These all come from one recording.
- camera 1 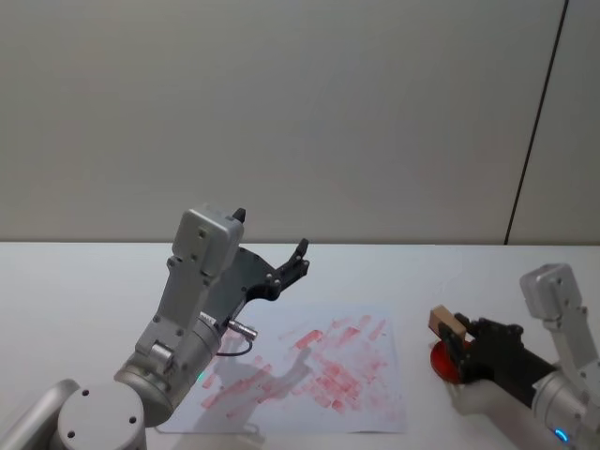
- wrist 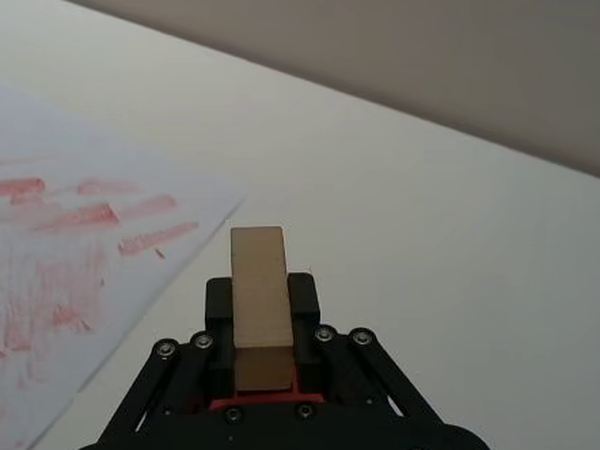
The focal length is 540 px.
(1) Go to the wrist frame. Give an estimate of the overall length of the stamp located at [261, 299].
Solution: 4.9 cm.
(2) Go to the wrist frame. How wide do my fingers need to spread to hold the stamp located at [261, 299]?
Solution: 1.7 cm.
